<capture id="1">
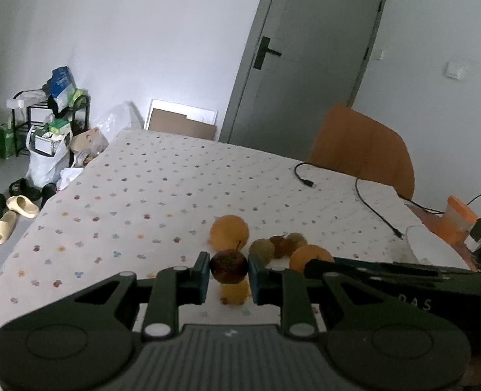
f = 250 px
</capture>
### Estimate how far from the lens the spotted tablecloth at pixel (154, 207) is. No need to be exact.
27cm

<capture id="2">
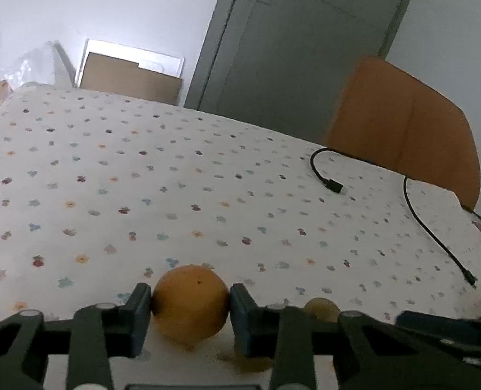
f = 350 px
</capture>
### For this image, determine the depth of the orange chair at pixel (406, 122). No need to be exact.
71cm

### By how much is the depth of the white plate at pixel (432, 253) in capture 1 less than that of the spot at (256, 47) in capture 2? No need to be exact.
115cm

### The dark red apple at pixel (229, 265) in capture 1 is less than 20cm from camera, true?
Yep

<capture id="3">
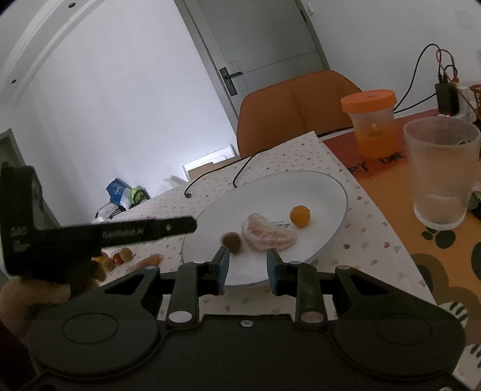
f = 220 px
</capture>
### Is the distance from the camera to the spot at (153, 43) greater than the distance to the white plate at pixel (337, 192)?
Yep

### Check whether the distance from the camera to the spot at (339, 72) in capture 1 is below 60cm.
Nope

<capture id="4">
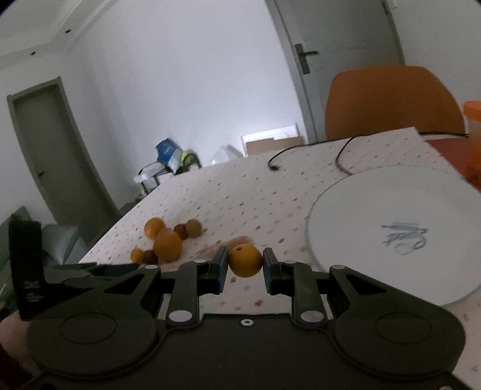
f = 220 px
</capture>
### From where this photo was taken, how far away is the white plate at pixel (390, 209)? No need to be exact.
22cm

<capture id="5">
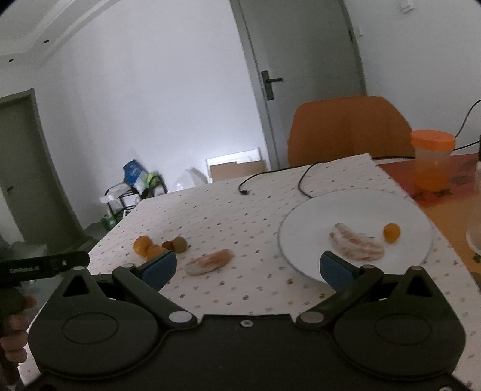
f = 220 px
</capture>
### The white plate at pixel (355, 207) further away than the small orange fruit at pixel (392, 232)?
Yep

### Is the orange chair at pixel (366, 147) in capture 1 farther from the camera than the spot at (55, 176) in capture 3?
Nope

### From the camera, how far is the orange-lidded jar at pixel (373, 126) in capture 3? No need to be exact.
31cm

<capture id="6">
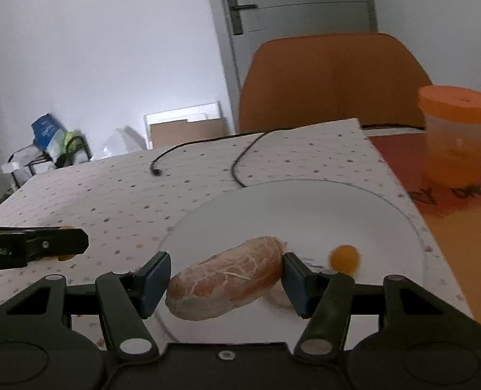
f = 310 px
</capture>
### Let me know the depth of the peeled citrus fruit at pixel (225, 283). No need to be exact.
12cm

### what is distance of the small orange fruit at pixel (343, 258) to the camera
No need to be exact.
22cm

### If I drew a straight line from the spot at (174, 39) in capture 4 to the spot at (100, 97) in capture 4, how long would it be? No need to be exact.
111cm

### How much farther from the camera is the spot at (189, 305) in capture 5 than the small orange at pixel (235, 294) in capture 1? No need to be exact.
6cm

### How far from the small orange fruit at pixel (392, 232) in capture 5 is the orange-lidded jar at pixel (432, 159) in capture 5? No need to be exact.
20cm

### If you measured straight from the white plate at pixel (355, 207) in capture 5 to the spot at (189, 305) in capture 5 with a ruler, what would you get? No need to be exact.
28cm

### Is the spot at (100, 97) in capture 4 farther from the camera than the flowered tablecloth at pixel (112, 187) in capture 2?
Yep

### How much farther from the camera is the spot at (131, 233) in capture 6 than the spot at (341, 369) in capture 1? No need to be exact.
29cm

